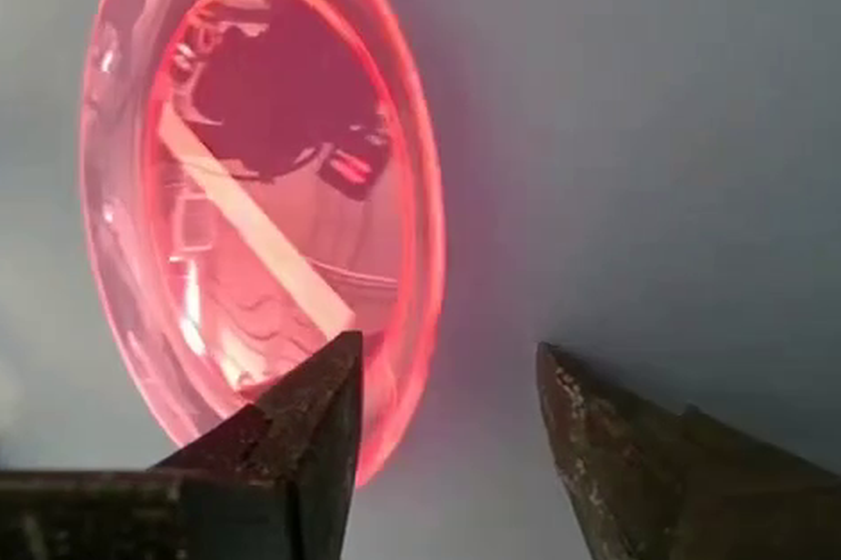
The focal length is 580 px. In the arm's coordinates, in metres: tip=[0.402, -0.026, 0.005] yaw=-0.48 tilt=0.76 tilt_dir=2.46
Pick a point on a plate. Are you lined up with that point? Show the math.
Plate: pixel (261, 197)
Spot straight below the gripper: (483, 333)
Gap right in the picture ~ -0.074 m
Gap up in the picture ~ 0.021 m
Picture right, in the arm's axes = (cos(yaw), sin(yaw)) = (cos(-0.48), sin(-0.48)) = (0.887, -0.462)
Picture up, in the arm's axes = (-sin(yaw), cos(yaw)) = (0.462, 0.887)
Move = gap right * picture right + gap up * picture up = -0.074 * (0.887, -0.462) + 0.021 * (0.462, 0.887) = (-0.056, 0.053) m
Goal = tip + move = (0.402, -0.026) + (-0.056, 0.053) = (0.346, 0.027) m
Length of the move = sqrt((-0.056)**2 + 0.053**2) = 0.077 m
Lined up (within 0.02 m)? 0.077 >= 0.02, so no
